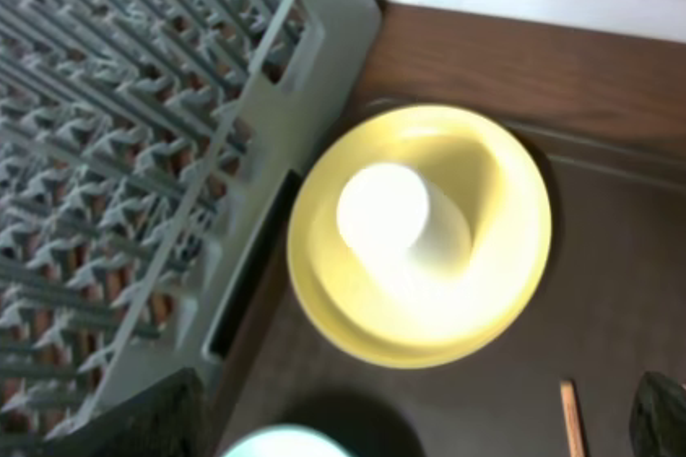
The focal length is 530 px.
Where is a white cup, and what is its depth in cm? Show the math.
Location: (405, 233)
Endpoints: (363, 263), (442, 193)
Span in pixels = sqrt((442 - 363)^2 + (263 - 193)^2) = 106 px
Real span: about 6.3 cm
Depth = focal length * real span / span in pixels = 530 * 6.3 / 106 = 31.5 cm
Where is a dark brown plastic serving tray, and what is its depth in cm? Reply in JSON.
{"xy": [452, 428], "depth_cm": 33.0}
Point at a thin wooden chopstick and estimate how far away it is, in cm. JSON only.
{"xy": [571, 412], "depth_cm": 31.0}
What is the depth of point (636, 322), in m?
0.320
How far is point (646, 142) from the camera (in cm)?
35.4
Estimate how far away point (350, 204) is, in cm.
30.6
